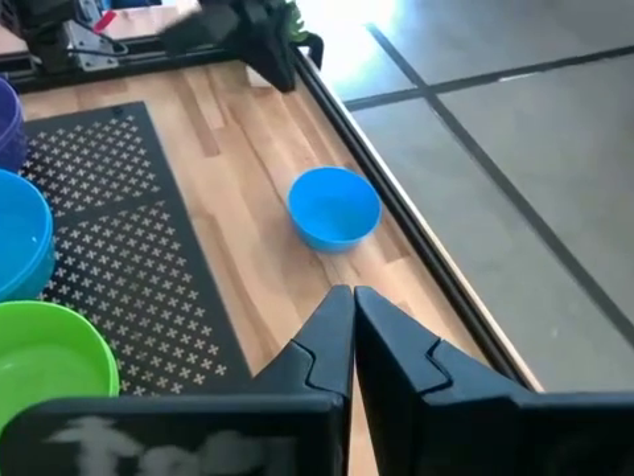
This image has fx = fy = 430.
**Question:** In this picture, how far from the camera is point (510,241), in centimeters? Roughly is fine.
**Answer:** Approximately 171 centimeters.

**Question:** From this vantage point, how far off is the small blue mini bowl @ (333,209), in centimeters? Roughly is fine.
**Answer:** Approximately 60 centimeters.

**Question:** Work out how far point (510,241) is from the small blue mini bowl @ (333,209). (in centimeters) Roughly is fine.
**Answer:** Approximately 135 centimeters.

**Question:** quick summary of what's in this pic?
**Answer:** A black gripper is over a wooden work surface with blue, green and purple bowls, a dark mat with a pattern of small crosses, and a grey tiled floor off to the side.

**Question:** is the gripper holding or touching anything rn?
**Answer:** No, the gripper's jaws aren't holding or touching anything.

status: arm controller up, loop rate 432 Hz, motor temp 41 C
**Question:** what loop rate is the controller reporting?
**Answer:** 432 Hz

